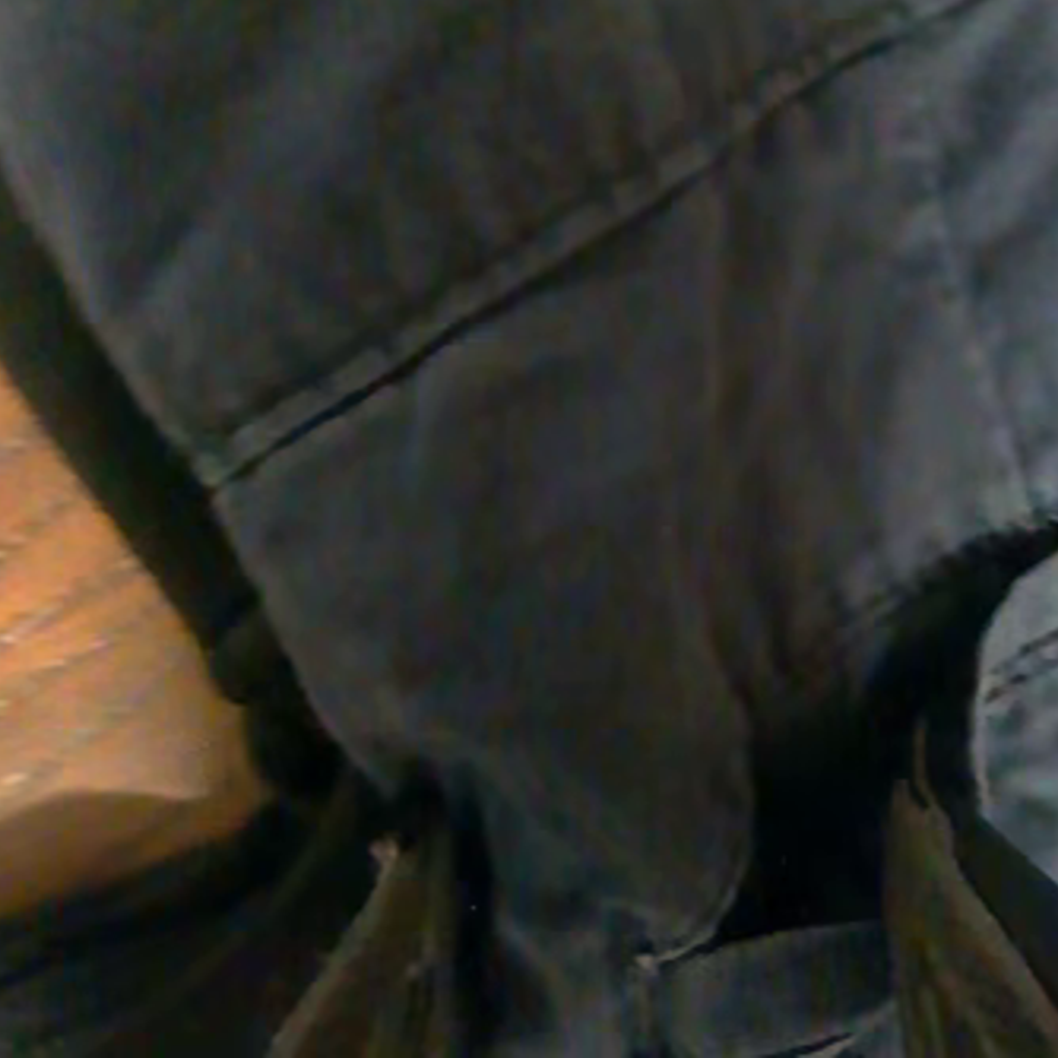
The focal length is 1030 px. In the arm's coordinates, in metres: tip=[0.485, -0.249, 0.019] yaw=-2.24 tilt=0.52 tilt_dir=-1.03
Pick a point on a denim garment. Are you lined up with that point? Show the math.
Denim garment: pixel (688, 267)
Where the gripper would land: (651, 846)
Error right in the image ≈ 0.004 m
Error up in the image ≈ 0.058 m
Image right, in the arm's axes = (cos(yaw), sin(yaw)) = (cos(-2.24), sin(-2.24)) = (-0.620, -0.784)
Image up, in the arm's axes = (-sin(yaw), cos(yaw)) = (0.784, -0.620)
Move = error right × image right + error up × image up = 0.004 × (-0.620, -0.784) + 0.058 × (0.784, -0.620) = (0.043, -0.039) m
Target = tip + move = (0.485, -0.249) + (0.043, -0.039) = (0.528, -0.288) m
Length of the move = √(0.043² + (-0.039)²) = 0.058 m
Lined up (within 0.02 m)? 0.058 ≥ 0.02, so no
